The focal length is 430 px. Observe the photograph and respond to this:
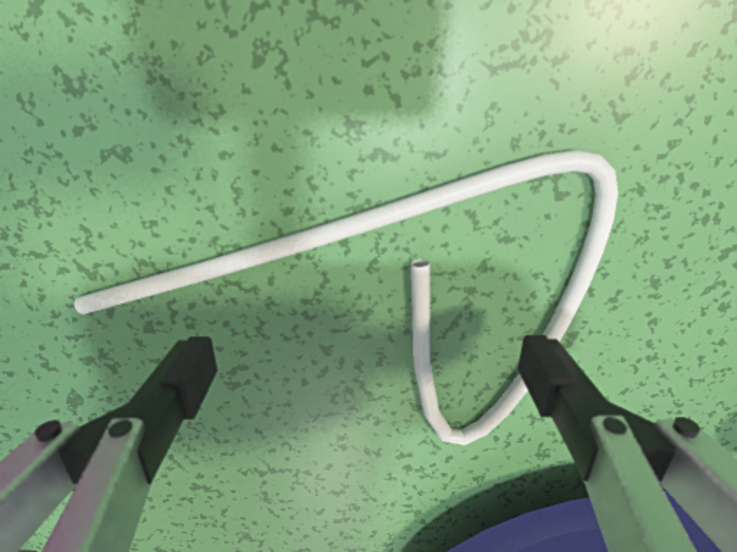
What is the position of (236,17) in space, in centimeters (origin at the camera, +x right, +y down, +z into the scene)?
(-3.3, -6.5, 10.9)

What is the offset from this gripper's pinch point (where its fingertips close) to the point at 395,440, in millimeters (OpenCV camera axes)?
(11, 44, 48)

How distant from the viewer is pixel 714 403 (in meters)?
0.167

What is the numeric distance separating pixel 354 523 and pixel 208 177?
0.537 feet

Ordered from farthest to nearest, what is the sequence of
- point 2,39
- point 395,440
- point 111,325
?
point 395,440, point 111,325, point 2,39

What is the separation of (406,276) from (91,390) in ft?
0.409

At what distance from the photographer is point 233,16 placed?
0.108m

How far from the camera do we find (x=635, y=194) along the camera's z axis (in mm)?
130

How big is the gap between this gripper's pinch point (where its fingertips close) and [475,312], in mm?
45

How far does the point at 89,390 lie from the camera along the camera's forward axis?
160 mm

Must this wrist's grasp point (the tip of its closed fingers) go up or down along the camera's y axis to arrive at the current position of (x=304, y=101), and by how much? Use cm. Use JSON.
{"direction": "up", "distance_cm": 7.0}

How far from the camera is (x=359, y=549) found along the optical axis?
204 mm

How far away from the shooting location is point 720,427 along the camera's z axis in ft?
0.568

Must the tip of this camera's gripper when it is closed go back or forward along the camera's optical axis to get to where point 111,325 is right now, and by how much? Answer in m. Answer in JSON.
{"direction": "forward", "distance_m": 0.023}

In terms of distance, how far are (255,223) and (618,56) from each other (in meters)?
0.111

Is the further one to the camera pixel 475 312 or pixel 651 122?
pixel 475 312

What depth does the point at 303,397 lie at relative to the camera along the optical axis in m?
0.163

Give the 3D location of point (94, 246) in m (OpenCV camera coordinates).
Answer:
(-0.086, -0.009, 0.135)

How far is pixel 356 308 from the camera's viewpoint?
146mm

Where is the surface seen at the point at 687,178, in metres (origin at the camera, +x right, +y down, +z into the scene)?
(0.096, -0.029, 0.129)

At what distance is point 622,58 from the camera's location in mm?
114

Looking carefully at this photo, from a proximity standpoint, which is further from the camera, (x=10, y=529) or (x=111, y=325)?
(x=111, y=325)

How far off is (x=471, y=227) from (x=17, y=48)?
132 millimetres

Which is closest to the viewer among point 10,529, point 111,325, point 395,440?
point 10,529

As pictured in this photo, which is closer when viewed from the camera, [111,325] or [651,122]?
[651,122]

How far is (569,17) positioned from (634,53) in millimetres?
21

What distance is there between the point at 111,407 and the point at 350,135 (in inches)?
5.35
